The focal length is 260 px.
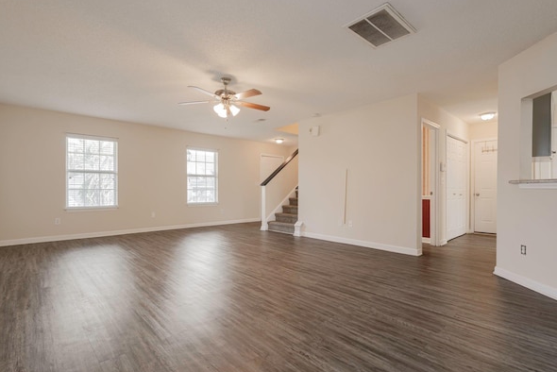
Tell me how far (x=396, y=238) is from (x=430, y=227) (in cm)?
112

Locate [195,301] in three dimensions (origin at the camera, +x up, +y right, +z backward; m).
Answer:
(-1.12, -0.80, -2.55)

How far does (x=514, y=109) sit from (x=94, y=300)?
5.03 metres

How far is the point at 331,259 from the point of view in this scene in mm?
4058

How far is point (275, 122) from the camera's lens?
637cm

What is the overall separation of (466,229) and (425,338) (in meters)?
5.60

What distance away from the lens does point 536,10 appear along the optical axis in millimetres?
2271

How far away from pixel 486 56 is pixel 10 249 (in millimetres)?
7833

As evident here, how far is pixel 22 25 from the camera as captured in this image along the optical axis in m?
2.61

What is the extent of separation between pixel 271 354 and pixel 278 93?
148 inches

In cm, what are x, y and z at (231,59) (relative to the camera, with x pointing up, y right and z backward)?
(152, -56, -324)

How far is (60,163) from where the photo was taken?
5.62 m

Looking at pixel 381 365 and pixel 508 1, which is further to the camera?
pixel 508 1

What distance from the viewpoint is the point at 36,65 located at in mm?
3460

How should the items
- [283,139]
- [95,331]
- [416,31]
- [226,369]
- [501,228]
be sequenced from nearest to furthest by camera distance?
[226,369], [95,331], [416,31], [501,228], [283,139]

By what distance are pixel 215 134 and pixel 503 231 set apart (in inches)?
274

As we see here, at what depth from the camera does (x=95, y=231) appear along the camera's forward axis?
603cm

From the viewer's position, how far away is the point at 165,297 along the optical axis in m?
2.65

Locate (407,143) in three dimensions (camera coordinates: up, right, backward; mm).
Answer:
(712, 2156, -4350)

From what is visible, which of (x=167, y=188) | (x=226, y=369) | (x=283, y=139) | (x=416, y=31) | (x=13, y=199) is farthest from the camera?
(x=283, y=139)

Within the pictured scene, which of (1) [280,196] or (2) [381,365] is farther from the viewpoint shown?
(1) [280,196]

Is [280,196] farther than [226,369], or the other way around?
[280,196]

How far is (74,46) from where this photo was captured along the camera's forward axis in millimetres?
2996
